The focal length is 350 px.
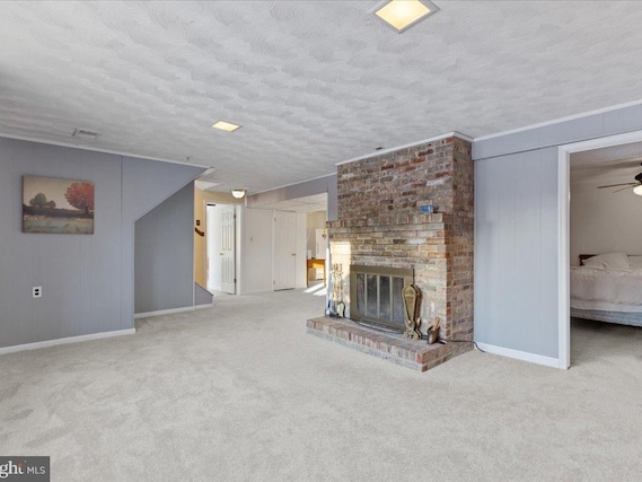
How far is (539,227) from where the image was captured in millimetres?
3358

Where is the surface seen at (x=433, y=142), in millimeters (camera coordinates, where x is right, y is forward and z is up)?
(1228, 3799, 1064)

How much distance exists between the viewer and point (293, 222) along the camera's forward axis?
869 centimetres

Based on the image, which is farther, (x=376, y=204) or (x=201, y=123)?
(x=376, y=204)

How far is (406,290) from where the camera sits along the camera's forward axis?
12.3 ft

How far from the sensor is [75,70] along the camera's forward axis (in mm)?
2418

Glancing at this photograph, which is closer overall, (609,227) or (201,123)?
(201,123)

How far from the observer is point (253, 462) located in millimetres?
1886

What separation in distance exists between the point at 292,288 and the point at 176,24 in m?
7.12

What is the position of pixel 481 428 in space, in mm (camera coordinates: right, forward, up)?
(994, 2158, -1159)

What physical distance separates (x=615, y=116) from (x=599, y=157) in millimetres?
686

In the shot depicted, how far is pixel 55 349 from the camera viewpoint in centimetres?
395

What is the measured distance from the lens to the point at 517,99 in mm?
2766

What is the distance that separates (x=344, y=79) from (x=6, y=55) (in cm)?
211

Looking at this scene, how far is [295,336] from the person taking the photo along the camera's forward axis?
4.31 m

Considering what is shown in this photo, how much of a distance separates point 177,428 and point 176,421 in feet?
0.30

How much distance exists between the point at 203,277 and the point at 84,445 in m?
5.65

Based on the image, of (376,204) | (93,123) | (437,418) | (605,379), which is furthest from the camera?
(376,204)

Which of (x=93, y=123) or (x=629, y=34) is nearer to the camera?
(x=629, y=34)

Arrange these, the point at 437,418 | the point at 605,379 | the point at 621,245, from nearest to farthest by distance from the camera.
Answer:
the point at 437,418 < the point at 605,379 < the point at 621,245

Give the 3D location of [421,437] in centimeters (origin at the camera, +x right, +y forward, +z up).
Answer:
(60, 208, -116)

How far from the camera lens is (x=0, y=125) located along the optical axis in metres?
3.57

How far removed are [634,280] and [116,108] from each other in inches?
234
